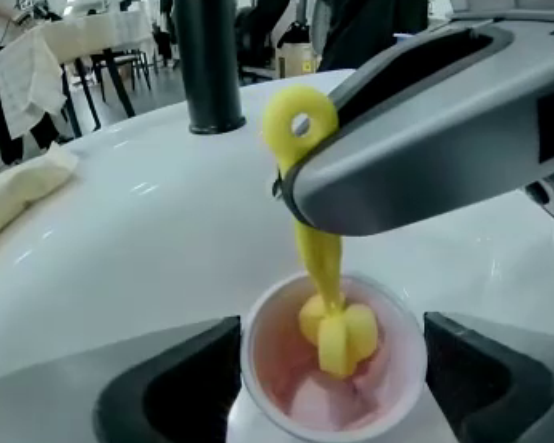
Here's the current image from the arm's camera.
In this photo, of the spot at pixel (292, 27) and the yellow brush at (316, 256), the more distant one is the spot at pixel (292, 27).
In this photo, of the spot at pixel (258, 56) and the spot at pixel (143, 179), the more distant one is the spot at pixel (258, 56).
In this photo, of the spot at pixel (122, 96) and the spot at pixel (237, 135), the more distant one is the spot at pixel (122, 96).
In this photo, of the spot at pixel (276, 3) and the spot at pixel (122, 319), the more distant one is the spot at pixel (276, 3).
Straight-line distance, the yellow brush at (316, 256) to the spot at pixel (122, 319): 79 mm.
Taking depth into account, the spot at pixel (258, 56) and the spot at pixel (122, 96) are 1331 mm apart.
